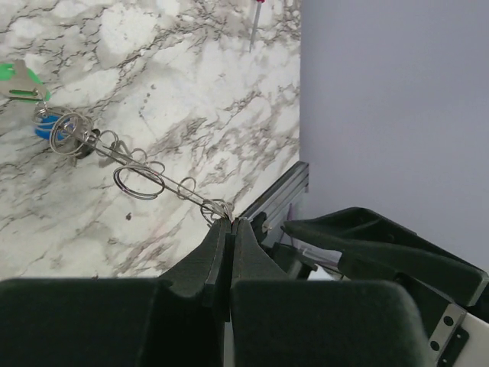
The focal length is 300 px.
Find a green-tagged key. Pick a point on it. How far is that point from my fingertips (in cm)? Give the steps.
Where the fingertips would meet: at (233, 225), depth ≈ 14.9 cm
Green-tagged key: at (21, 84), depth ≈ 23.8 cm
Forward = object depth - fingertip depth = 23.8 - 14.9 = 8.9 cm
Right of the fingertips ≈ -17.5 cm
Down from the fingertips ≈ -10.1 cm
Distance = √(forward² + right² + down²) = √(8.9² + (-17.5)² + (-10.1)²) = 22.1 cm
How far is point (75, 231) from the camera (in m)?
0.308
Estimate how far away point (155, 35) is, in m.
0.325
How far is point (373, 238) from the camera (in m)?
0.226
